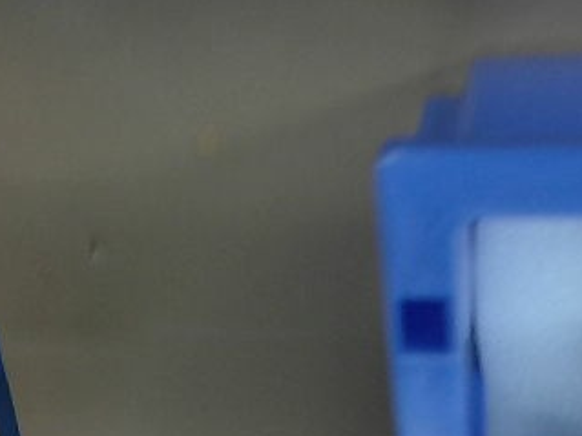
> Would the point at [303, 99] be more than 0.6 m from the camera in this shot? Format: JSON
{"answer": false}
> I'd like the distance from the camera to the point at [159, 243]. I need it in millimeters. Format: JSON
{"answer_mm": 293}
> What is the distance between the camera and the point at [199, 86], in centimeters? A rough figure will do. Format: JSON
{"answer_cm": 27}
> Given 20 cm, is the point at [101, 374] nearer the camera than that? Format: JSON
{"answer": false}
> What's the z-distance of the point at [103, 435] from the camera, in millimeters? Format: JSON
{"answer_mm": 327}
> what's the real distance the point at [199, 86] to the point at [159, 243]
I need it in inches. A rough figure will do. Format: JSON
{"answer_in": 2}
